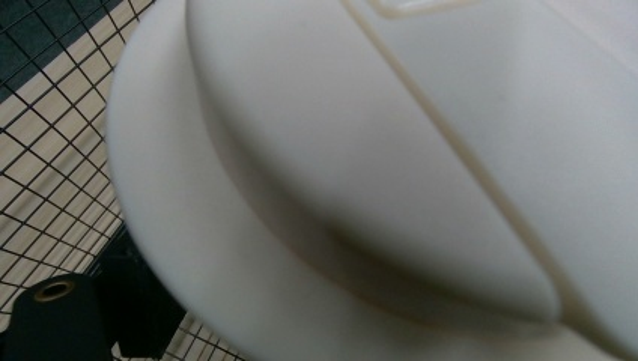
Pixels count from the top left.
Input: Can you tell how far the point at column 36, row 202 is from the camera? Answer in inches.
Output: It's about 8.6 inches away.
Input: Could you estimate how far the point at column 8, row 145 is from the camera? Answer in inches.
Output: 9.3 inches from the camera.
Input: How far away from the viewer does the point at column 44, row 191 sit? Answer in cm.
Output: The camera is 22.2 centimetres from the point at column 44, row 191.
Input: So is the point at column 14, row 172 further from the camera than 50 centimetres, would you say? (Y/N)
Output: N
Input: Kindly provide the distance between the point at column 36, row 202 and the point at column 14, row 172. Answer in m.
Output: ~0.033 metres
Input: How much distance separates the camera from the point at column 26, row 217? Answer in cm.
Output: The depth is 21.1 centimetres.
